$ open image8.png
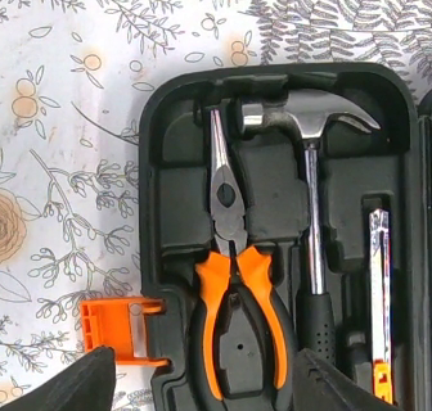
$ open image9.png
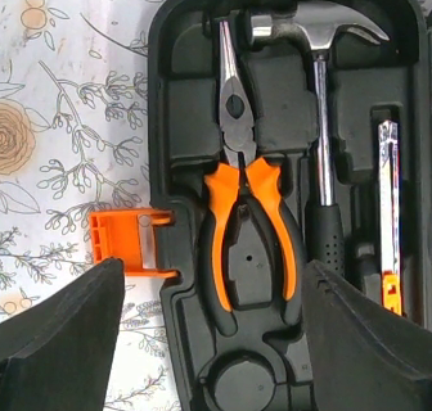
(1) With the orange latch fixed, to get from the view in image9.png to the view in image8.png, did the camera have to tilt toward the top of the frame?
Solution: Yes.
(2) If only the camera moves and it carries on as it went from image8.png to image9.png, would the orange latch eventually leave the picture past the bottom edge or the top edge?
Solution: The top edge.
